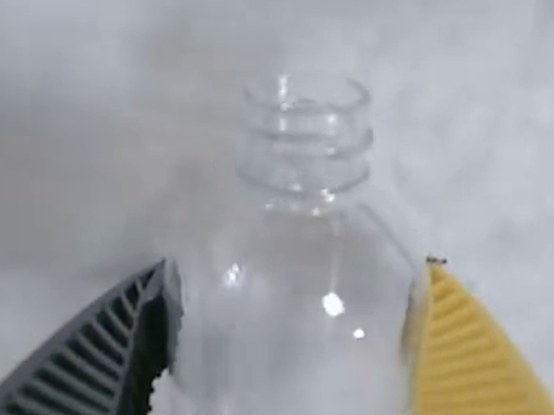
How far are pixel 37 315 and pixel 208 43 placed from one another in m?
0.07

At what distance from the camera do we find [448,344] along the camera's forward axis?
110 millimetres

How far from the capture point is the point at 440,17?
0.10 meters

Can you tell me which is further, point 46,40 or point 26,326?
point 26,326

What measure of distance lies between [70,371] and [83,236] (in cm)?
2.9

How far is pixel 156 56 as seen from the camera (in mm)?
100

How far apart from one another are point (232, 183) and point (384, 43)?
3.4 centimetres

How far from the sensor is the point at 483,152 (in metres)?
0.12

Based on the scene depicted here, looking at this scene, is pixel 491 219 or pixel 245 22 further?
pixel 491 219

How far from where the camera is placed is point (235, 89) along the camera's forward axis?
0.10 meters

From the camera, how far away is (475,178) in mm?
124

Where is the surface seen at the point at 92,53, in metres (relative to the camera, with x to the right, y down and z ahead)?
(-0.029, -0.024, 0.098)

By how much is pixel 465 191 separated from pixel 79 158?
7.2 cm

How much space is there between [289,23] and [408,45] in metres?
0.02

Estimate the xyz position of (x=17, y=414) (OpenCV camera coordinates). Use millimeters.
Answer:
(-36, 29, 89)

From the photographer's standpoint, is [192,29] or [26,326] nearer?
[192,29]

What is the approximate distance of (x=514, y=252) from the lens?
0.451 feet

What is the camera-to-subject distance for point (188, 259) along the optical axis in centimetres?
12.0

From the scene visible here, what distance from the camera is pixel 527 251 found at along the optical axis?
13.8 cm

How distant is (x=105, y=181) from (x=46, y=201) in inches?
0.44

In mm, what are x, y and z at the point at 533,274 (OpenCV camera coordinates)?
(54, 14, 142)
